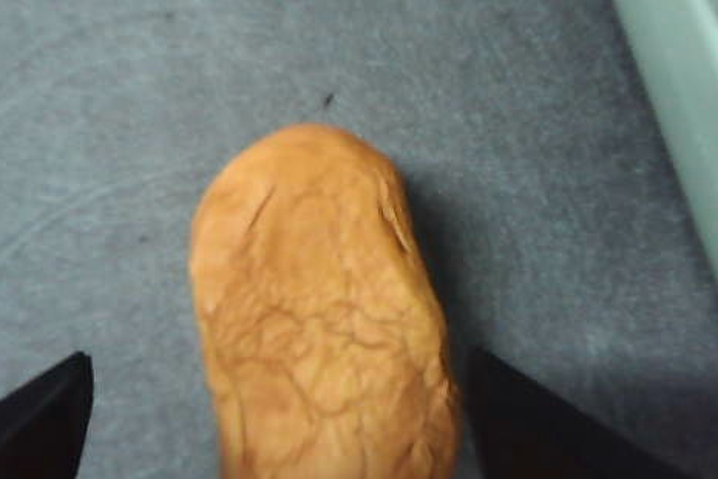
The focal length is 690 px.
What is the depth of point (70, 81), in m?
0.192
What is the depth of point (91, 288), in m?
0.179
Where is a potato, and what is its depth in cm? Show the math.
Pixel: (320, 348)
Endpoints: (204, 371), (447, 336)
Span in pixels = √((447 - 204)² + (371 - 336)²) = 246 px
Physical span ≈ 4.5 cm
Depth = focal length · physical span / span in pixels = 690 · 4.5 / 246 = 12.6 cm
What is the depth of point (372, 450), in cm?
12.2
